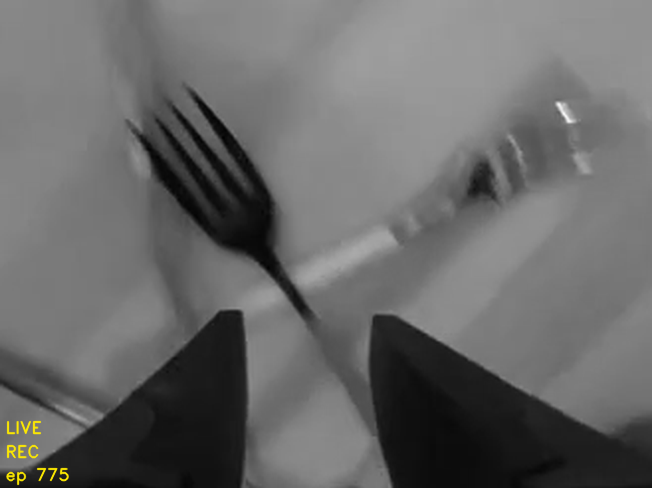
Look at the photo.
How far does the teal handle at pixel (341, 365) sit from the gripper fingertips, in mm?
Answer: The gap is 99 mm.
